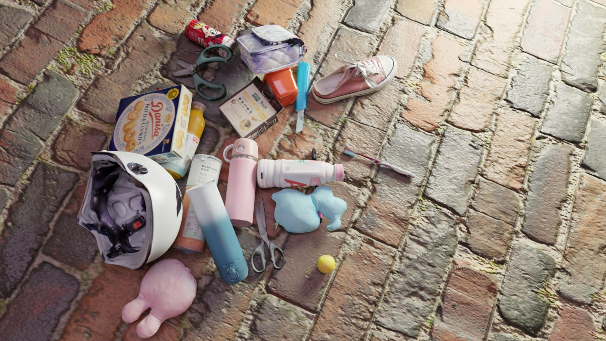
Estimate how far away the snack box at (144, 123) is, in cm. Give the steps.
Edge pixels: (114, 123), (188, 123)
True size across the line of sight ≈ 16.9 cm
Size in pixels = 188 - 114 = 74 px
Focal length ≈ 430 px
Depth = focal length × true size / size in pixels = 430 × 16.9 / 74 = 98.2 cm
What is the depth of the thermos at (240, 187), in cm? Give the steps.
Edge pixels: (240, 138), (240, 226)
True size across the line of sight ≈ 20.3 cm
Size in pixels = 226 - 138 = 88 px
Depth = focal length × true size / size in pixels = 430 × 20.3 / 88 = 99.2 cm
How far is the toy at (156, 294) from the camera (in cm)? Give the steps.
Edge pixels: (126, 322), (184, 264)
True size across the line of sight ≈ 17.0 cm
Size in pixels = √((184 - 126)² + (322 - 264)²) = 82 px
Depth = focal length × true size / size in pixels = 430 × 17.0 / 82 = 89.1 cm
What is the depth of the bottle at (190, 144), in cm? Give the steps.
Edge pixels: (205, 106), (170, 174)
True size across the line of sight ≈ 18.0 cm
Size in pixels = √((205 - 170)² + (174 - 106)²) = 76 px
Depth = focal length × true size / size in pixels = 430 × 18.0 / 76 = 101.8 cm
